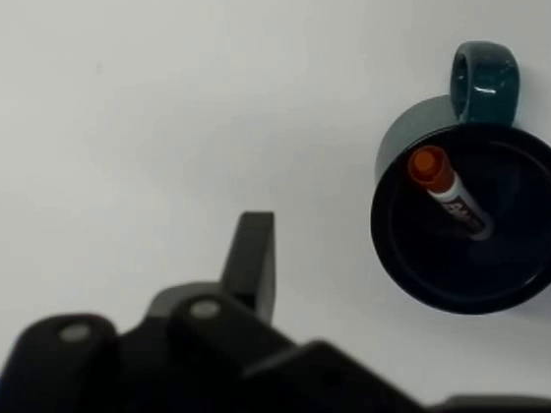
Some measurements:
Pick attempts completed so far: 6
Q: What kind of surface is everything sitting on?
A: A plain white surface
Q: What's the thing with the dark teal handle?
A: A mug
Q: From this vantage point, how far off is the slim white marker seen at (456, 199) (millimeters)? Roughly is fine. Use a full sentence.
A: Measured from the camera, the slim white marker seen at (456, 199) is 357 mm away.
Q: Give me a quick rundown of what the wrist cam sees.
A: A dark teal mug sits at the right on a plain white surface, with an orange-capped white marker inside it. Black gripper parts, a bit blurry, fill the bottom left of the view. The rest of the surface looks clear.
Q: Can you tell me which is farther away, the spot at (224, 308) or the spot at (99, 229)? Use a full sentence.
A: Depth comparison of the spot at (224, 308) and the spot at (99, 229): the farther is the spot at (99, 229).
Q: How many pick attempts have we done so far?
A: We've done 6 pick attempts so far.
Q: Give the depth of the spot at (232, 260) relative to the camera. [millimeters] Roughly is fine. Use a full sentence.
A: The estimated depth of the spot at (232, 260) from the camera is 136 mm.
